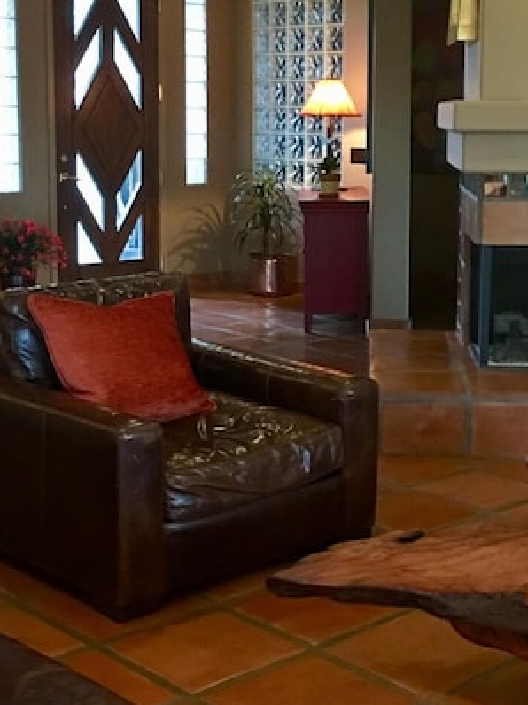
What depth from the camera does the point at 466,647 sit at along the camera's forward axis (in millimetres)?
3250

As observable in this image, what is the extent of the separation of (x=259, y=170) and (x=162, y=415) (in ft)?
17.4

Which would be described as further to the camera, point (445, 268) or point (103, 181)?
point (103, 181)

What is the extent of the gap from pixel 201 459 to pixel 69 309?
717mm

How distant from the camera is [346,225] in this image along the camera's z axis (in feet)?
24.0

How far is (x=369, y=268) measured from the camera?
24.0 feet

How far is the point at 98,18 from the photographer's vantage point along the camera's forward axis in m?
8.38

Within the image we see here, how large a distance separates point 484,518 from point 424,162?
10.5ft

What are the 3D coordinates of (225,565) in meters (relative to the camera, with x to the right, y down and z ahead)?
(-0.11, 0.60, 3.55)

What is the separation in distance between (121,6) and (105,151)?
1001 mm

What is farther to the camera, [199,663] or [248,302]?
[248,302]

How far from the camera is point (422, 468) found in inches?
187

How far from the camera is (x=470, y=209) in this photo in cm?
543

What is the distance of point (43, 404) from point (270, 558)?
0.81m

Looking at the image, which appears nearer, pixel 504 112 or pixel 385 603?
pixel 385 603

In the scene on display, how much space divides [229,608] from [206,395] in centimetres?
76

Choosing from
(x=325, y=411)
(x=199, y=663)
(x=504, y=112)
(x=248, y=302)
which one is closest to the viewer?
(x=199, y=663)

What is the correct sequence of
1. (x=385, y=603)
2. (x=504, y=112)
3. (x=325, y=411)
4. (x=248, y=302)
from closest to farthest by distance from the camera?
(x=385, y=603)
(x=325, y=411)
(x=504, y=112)
(x=248, y=302)

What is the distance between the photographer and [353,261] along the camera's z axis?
7341 mm

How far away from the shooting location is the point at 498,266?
5096 mm

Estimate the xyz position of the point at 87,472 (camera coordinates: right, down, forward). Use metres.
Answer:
(-0.46, 0.31, 3.31)

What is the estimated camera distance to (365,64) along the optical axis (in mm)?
8003

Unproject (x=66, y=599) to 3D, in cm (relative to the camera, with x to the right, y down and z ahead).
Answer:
(-55, 69, 355)
